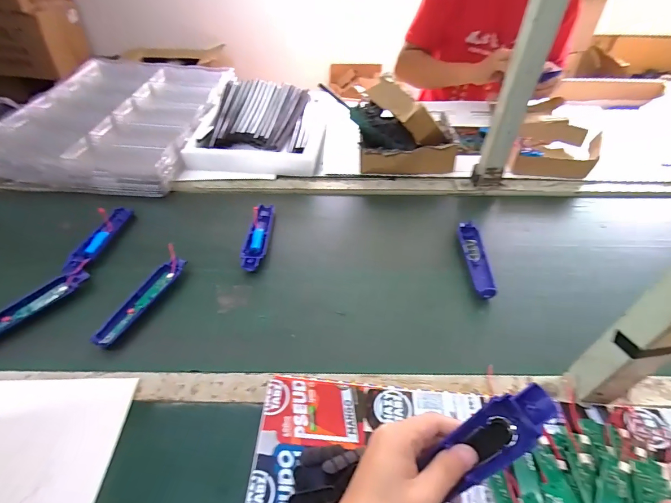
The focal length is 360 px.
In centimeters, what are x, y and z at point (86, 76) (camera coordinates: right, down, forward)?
(-70.6, -49.7, 102.0)

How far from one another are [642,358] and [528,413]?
0.184 meters

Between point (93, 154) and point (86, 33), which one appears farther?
point (86, 33)

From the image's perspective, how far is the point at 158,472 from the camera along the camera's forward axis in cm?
38.5

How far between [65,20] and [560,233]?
8.389 feet

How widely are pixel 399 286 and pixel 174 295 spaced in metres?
0.354

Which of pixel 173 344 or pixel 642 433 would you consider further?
pixel 173 344

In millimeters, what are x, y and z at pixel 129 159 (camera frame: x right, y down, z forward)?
(-489, -219, 854)

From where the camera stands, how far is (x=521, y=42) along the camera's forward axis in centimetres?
57.0

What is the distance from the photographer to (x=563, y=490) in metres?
0.352

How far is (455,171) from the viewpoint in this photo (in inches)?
30.44

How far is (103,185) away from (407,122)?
0.629 m

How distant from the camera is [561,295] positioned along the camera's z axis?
0.555 meters

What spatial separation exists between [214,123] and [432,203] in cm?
53.5

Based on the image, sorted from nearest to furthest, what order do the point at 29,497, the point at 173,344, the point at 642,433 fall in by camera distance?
the point at 29,497 → the point at 642,433 → the point at 173,344

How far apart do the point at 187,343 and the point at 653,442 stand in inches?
23.08

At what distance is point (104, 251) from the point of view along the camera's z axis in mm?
614

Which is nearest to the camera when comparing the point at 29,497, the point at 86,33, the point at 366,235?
the point at 29,497

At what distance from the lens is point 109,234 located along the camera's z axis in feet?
2.115

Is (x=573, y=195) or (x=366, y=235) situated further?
(x=573, y=195)

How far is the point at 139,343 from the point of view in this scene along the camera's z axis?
517 millimetres

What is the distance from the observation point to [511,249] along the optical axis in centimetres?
64.1

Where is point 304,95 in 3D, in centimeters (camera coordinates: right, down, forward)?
(-8.4, -42.5, 97.9)
